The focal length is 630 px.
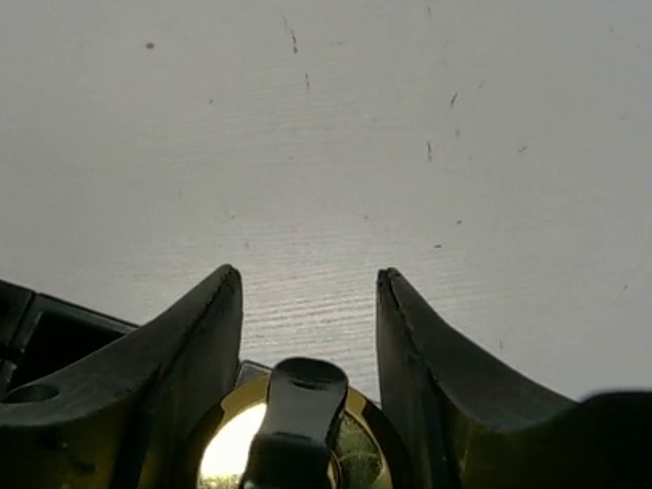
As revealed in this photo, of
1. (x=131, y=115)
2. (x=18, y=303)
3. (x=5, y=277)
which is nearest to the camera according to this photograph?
(x=18, y=303)

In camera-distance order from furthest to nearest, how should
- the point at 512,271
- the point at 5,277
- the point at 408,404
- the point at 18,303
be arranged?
the point at 5,277
the point at 512,271
the point at 18,303
the point at 408,404

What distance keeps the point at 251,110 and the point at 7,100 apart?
189 mm

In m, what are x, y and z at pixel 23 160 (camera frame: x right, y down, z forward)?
(-0.221, -0.062, 0.458)

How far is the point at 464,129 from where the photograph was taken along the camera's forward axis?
438mm

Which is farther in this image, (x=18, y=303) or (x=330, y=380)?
(x=18, y=303)

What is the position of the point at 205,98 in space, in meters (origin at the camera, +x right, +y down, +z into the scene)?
(-0.089, -0.108, 0.461)

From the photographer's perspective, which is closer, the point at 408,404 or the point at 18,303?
the point at 408,404

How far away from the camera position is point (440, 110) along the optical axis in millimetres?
444

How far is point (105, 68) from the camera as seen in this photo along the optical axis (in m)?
0.476

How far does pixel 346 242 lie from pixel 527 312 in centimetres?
12.4

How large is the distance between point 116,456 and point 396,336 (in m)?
0.052

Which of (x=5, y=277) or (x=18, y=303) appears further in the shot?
(x=5, y=277)

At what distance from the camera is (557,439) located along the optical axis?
3.9 cm

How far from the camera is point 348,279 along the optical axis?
0.414 meters

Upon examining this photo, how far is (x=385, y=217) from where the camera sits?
42.4 cm

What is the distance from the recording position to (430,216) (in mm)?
421

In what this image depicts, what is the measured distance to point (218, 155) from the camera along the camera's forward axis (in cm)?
44.7

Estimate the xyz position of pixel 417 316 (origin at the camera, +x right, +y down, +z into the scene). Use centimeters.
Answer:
(1.6, 1.2, 11.1)

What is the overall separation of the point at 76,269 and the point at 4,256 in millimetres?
54

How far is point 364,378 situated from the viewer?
0.394 meters

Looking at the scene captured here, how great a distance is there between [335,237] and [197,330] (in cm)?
32.3

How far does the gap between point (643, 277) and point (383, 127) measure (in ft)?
0.646
